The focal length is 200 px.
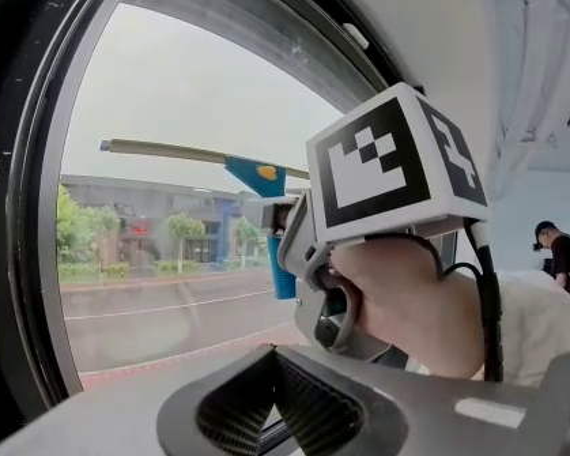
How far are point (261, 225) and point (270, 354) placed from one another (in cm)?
11.4

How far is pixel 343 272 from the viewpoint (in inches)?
5.09

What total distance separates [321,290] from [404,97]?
5.03 inches

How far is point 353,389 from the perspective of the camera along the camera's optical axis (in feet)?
0.155

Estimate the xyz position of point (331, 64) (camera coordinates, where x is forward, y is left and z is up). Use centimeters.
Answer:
(40.8, -11.0, 37.6)

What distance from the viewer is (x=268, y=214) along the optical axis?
0.546 feet

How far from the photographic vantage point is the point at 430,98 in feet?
2.138

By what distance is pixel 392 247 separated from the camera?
121mm

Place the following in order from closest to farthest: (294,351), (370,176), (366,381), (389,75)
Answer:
(366,381)
(294,351)
(370,176)
(389,75)

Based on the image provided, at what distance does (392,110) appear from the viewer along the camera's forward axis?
100 mm

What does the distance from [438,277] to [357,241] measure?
0.202 ft

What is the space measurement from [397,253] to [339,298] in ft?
0.165

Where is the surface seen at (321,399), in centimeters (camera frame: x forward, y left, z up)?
(5.2, -1.3, -5.4)

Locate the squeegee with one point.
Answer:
[187,151]

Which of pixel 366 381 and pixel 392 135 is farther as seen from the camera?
pixel 392 135

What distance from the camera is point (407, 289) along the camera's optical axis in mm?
116

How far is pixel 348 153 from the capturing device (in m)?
0.113

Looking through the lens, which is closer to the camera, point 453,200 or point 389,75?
point 453,200
